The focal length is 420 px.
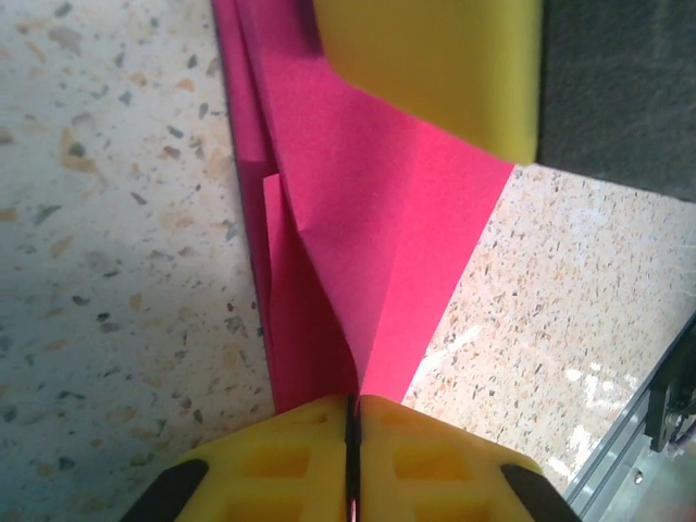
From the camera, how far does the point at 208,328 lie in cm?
7.6

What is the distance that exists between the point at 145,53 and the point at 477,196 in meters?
0.085

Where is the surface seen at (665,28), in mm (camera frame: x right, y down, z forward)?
(30, -22, 40)

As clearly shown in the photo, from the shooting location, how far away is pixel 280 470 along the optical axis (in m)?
0.069

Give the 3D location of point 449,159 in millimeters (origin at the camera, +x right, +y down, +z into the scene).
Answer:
(25, -24, 102)

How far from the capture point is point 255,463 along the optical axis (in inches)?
2.62

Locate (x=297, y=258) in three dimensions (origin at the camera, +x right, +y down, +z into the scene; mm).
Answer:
(-10, 0, 82)

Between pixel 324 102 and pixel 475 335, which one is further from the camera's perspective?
pixel 475 335

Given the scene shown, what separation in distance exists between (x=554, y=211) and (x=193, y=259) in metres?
0.130

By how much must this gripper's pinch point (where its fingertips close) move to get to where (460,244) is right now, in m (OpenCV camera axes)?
(0.029, -0.039, 0.022)

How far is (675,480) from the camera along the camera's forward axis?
43.0 centimetres

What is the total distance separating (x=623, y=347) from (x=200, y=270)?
252 millimetres

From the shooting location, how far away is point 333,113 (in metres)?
0.079

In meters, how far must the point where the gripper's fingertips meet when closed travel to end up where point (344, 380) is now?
0.008

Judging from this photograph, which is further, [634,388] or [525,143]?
[634,388]

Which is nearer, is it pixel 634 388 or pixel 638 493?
pixel 634 388

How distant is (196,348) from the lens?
0.075 m

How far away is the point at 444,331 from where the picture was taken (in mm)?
123

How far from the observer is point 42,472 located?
0.209 ft

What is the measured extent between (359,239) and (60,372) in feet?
0.184

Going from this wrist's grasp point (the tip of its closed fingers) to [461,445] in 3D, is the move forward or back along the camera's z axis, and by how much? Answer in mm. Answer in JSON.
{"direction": "back", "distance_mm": 26}

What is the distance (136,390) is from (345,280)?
0.043 m

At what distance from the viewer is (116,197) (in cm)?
6.3

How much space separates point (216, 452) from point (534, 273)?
4.97 inches

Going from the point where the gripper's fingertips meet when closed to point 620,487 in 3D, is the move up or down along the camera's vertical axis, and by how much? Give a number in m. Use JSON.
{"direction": "down", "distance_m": 0.126}

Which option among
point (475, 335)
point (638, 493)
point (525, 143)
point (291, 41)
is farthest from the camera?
point (638, 493)

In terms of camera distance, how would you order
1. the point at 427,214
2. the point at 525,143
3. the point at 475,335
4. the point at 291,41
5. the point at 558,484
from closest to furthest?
the point at 525,143, the point at 291,41, the point at 427,214, the point at 475,335, the point at 558,484
